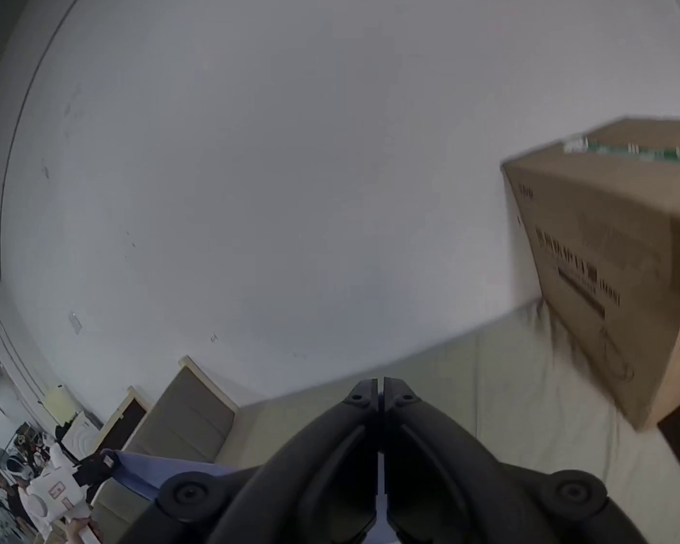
> Need to know the nearer one: pixel (276,378) or pixel (358,264).
A) pixel (358,264)
B) pixel (276,378)
A)
> What's the as-the-crow-flies distance from pixel (483,330) to pixel (276,378)?
A) 0.869 metres
B) 0.238 metres
C) 0.455 metres
D) 0.124 metres
A)
> Quick one: depth of pixel (313,36)?
A) 0.388 metres
B) 0.598 metres
C) 0.252 metres
B)
